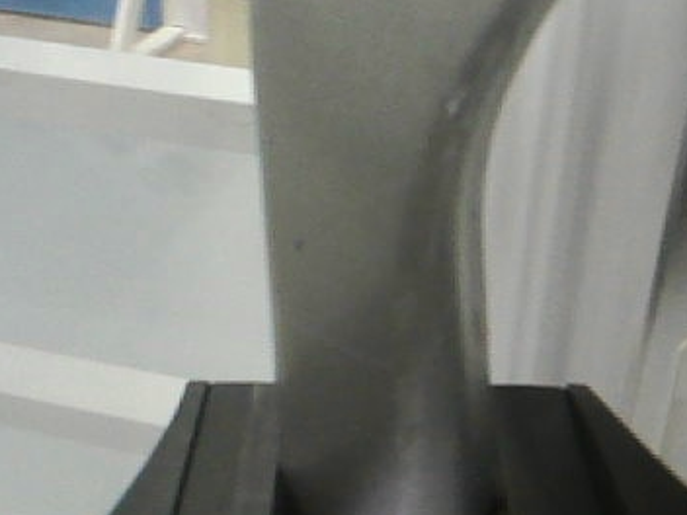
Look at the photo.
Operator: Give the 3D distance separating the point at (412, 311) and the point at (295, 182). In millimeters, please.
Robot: Straight line: 15 millimeters.
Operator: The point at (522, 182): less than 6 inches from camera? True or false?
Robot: false
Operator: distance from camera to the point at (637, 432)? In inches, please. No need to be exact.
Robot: Roughly 9 inches.
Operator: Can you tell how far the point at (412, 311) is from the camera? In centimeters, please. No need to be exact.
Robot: About 8 centimeters.
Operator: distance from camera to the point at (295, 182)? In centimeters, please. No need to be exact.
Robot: Looks like 8 centimeters.
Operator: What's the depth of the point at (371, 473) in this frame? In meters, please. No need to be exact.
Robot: That's 0.09 meters.
